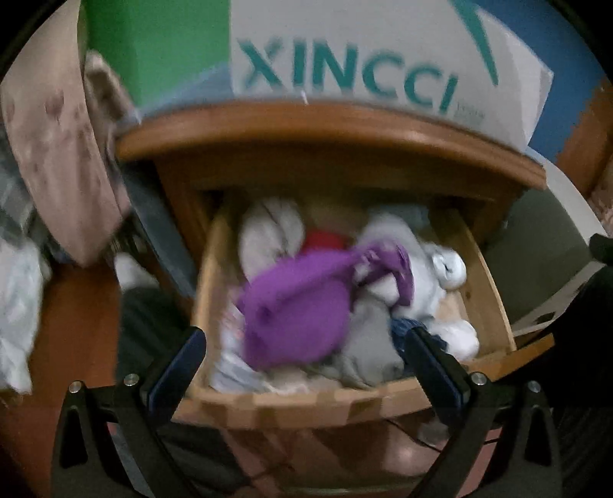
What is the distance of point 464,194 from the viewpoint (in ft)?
0.66

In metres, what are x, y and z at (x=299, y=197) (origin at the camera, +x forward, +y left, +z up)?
(0.335, 0.008, 0.092)

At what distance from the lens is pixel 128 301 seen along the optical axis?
370mm

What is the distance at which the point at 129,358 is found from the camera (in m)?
0.27

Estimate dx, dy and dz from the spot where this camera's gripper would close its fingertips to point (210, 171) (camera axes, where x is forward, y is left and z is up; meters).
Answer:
(0.042, 0.076, 0.108)

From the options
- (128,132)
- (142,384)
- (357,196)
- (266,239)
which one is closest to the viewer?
(142,384)

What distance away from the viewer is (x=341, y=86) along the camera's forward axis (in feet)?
0.39

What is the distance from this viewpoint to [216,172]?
0.573 ft

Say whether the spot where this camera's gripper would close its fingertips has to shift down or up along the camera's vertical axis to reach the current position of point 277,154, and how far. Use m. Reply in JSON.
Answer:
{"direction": "up", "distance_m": 0.113}

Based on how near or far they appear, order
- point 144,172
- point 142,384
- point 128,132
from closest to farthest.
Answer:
1. point 142,384
2. point 128,132
3. point 144,172

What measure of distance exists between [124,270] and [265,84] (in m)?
0.52

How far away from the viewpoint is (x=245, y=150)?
0.16 m

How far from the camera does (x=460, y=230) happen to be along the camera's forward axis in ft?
0.97

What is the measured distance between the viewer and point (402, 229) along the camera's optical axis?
27.5 centimetres

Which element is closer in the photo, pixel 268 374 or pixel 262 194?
pixel 268 374

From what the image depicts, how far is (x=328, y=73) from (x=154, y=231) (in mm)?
222

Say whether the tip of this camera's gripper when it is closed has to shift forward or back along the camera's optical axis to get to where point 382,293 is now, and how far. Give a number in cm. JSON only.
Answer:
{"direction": "forward", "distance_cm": 7.9}

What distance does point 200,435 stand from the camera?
0.20 meters

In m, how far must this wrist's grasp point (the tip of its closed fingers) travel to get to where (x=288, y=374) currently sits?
0.12

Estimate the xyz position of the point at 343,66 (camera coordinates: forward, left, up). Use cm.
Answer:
(10.7, -2.4, 11.8)

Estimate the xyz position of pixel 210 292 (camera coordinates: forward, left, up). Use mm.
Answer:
(218, 93, -31)

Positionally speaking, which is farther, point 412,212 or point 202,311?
point 412,212

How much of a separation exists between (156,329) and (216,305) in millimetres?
214

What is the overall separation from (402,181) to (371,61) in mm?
110

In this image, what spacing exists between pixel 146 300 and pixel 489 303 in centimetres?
57.7

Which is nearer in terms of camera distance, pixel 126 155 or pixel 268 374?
pixel 126 155

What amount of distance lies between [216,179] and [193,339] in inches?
5.43
